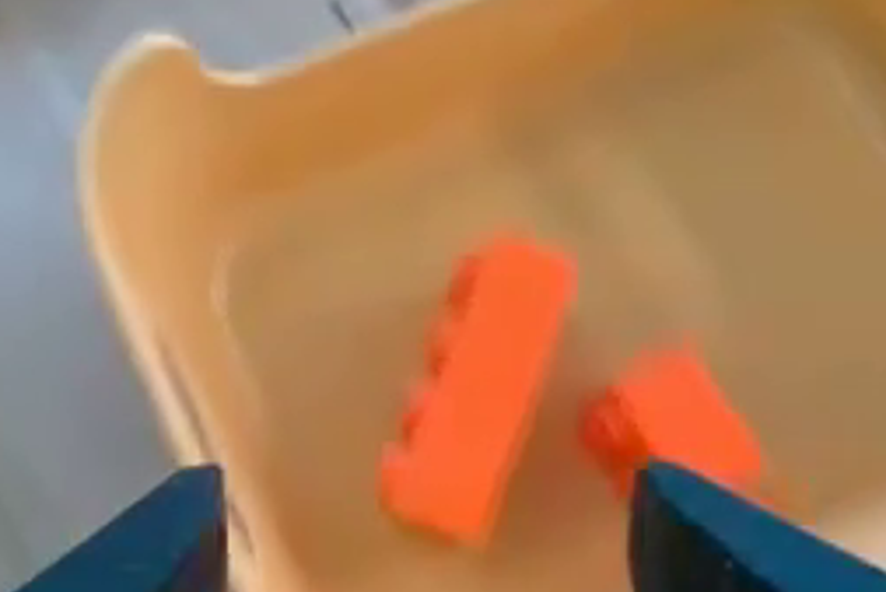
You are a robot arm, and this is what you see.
Query: Roughly how long would you say the long red-orange block near x=446, y=460 is? Reply in plain English.
Result: Around 67 millimeters long.
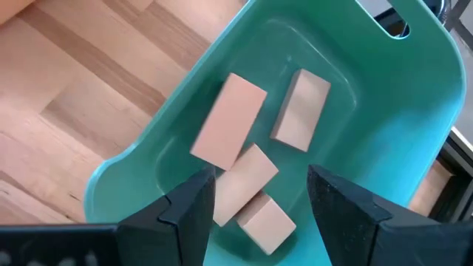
Query: Roughly how long would you say the pale tan block near x=240, y=99 is? Reply in plain English.
Result: Around 61 millimeters long.
